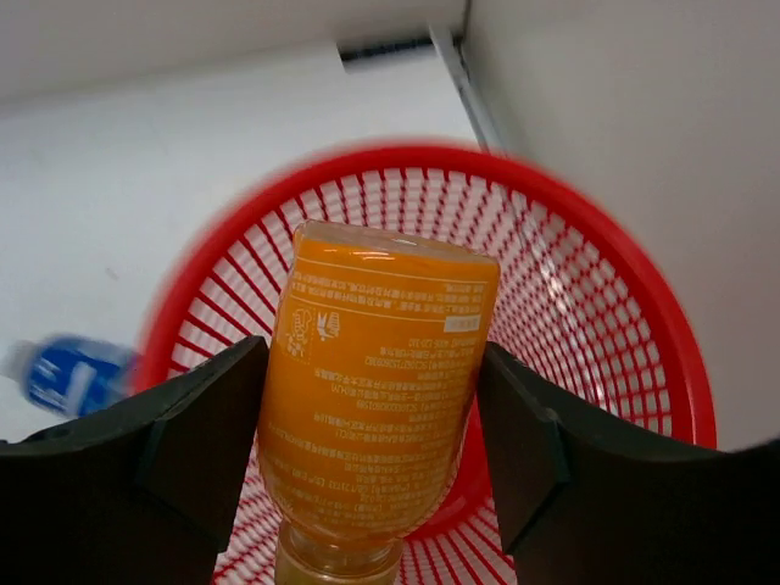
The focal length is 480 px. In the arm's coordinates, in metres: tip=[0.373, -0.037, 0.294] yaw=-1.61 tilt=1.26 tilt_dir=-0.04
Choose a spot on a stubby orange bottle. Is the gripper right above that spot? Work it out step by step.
Stubby orange bottle: at (379, 404)
Where the gripper would land: (370, 352)
Offset right in the image ≈ 0.004 m
Offset up in the image ≈ -0.022 m
Image right, in the arm's axes = (cos(yaw), sin(yaw)) = (cos(-1.61), sin(-1.61)) = (-0.039, -0.999)
Image up, in the arm's axes = (-sin(yaw), cos(yaw)) = (0.999, -0.039)
Move = offset right × image right + offset up × image up = 0.004 × (-0.039, -0.999) + (-0.022) × (0.999, -0.039) = (-0.022, -0.003) m
New position = tip + move = (0.373, -0.037) + (-0.022, -0.003) = (0.351, -0.040) m
Distance to move = √((-0.022)² + (-0.003)²) = 0.022 m
Lined up (within 0.02 m)? 0.022 ≥ 0.02, so no
